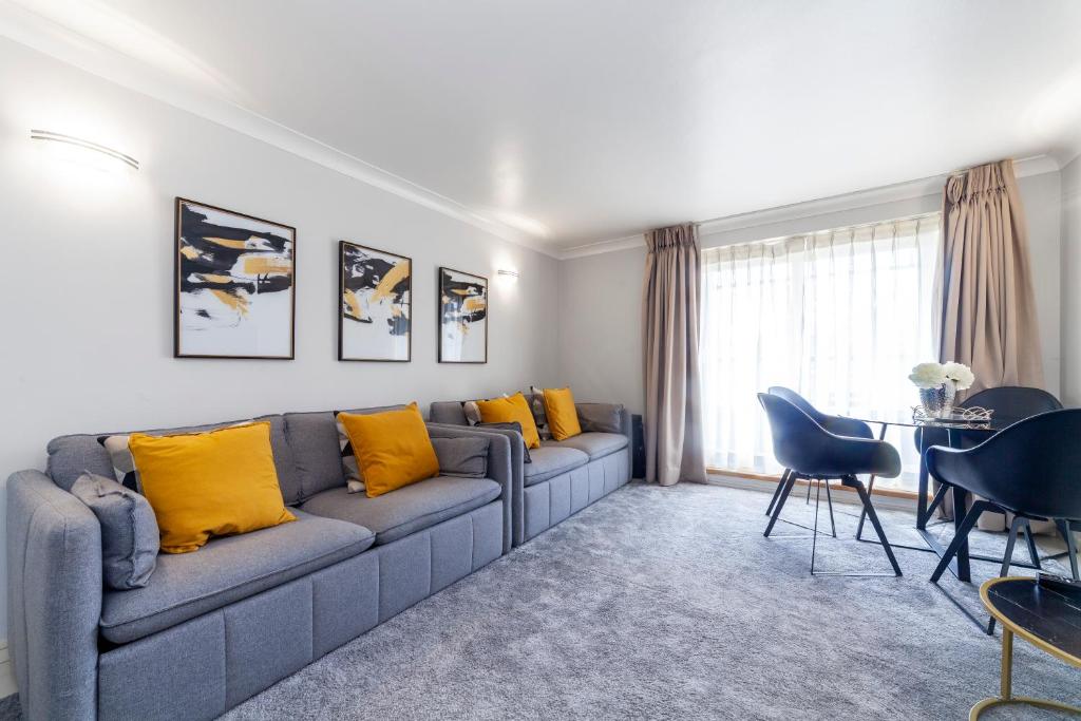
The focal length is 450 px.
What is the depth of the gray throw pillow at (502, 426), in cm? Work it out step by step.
Opposite edges: (476, 422), (530, 463)
Actual size ≈ 48.3 cm
Size in pixels = √((530 − 476)² + (463 − 422)²) = 68 px
Distance = focal length × actual size ÷ size in pixels = 450 × 48.3 ÷ 68 = 319.6 cm
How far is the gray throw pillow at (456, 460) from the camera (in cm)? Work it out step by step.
Opposite edges: (431, 443), (489, 443)
Actual size ≈ 34.7 cm
Size in pixels = 489 − 431 = 58 px
Distance = focal length × actual size ÷ size in pixels = 450 × 34.7 ÷ 58 = 269.2 cm
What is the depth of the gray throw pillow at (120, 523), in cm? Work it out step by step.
Opposite edges: (86, 471), (131, 589)
Actual size ≈ 36.6 cm
Size in pixels = √((131 − 86)² + (589 − 471)²) = 126 px
Distance = focal length × actual size ÷ size in pixels = 450 × 36.6 ÷ 126 = 130.7 cm
